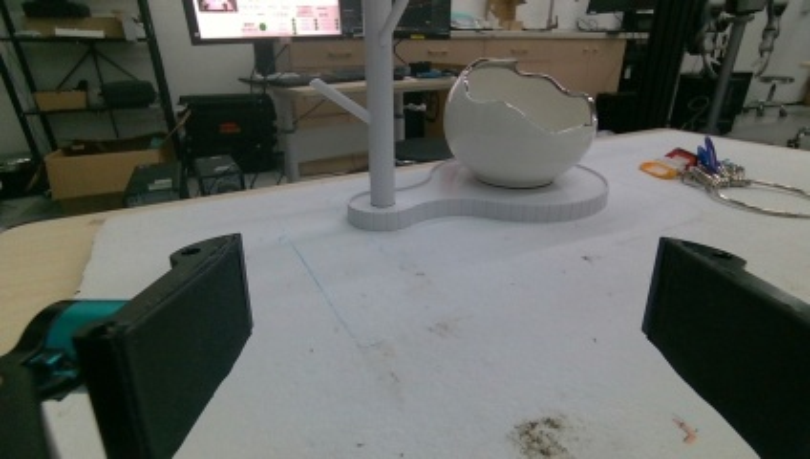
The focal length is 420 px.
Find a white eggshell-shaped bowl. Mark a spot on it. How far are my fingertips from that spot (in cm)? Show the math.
Where the fingertips would meet: at (440, 256), depth ≈ 11.4 cm
White eggshell-shaped bowl: at (518, 123), depth ≈ 32.8 cm
Forward = object depth - fingertip depth = 32.8 - 11.4 = 21.4 cm
Right of the fingertips ≈ 8.0 cm
Down from the fingertips ≈ -9.1 cm
Distance = √(forward² + right² + down²) = √(21.4² + 8.0² + (-9.1)²) = 24.6 cm
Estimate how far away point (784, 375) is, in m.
0.061
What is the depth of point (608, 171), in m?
0.473
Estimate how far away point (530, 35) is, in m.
2.810
